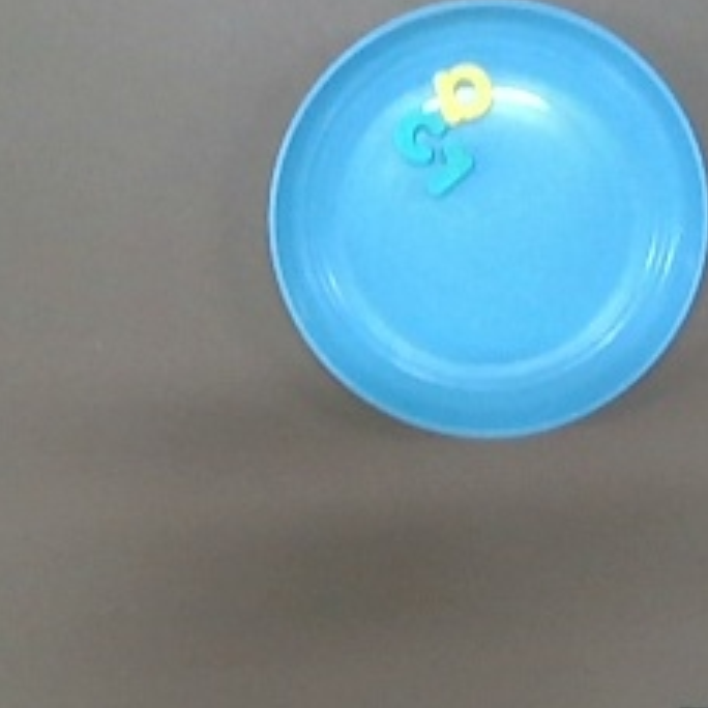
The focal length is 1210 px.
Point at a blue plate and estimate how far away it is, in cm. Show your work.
Pixel: (492, 187)
Edge pixels: (271, 217), (706, 217)
Span in the image = 706 - 271 = 435 px
Physical span: about 19.5 cm
Distance from the camera = focal length * physical span / span in the image = 1210 * 19.5 / 435 = 54.2 cm
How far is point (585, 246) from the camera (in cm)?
56.1
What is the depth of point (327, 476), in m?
0.584
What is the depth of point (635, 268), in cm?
55.9
